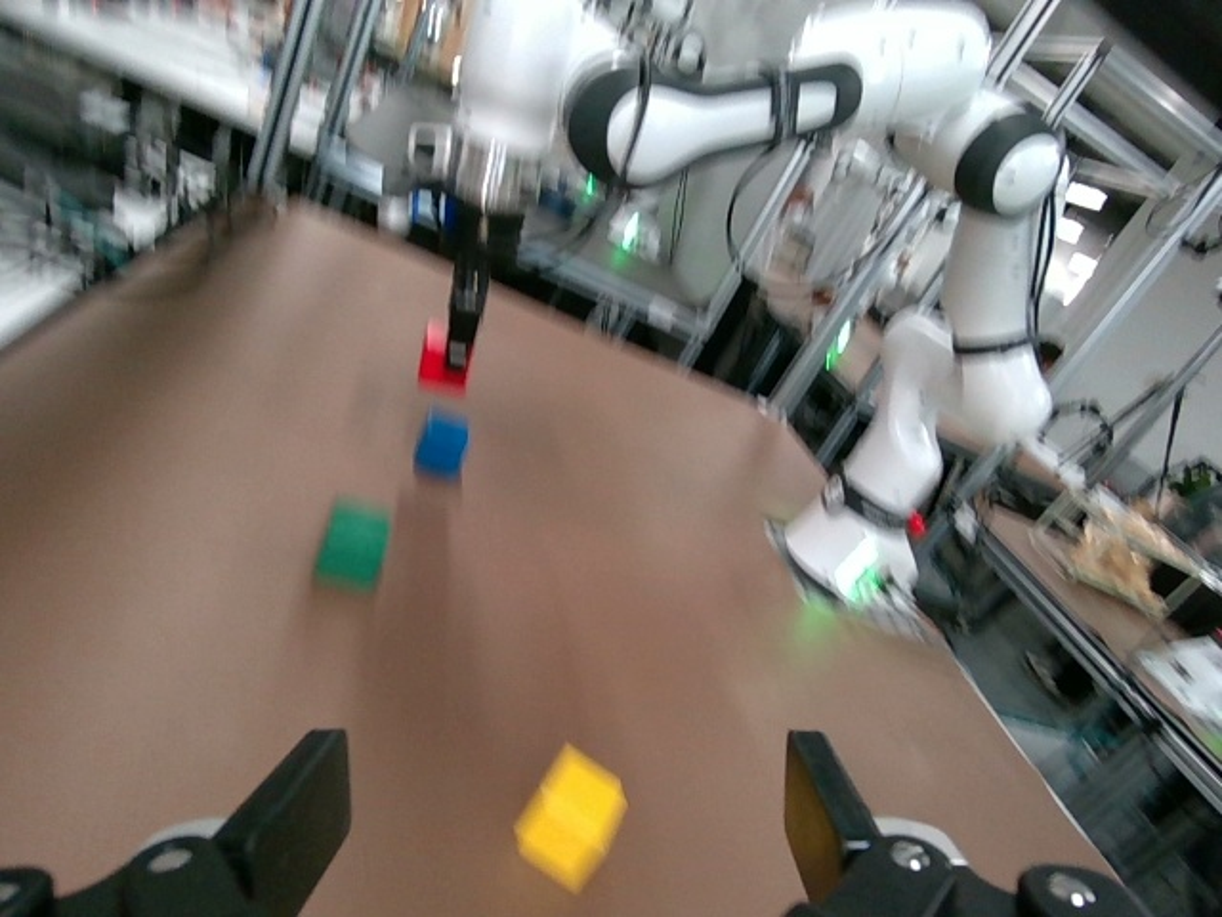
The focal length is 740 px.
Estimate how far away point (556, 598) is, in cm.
75.9
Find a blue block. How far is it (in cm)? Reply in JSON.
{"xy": [443, 438], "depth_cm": 84.0}
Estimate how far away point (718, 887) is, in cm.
55.5
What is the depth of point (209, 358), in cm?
82.7
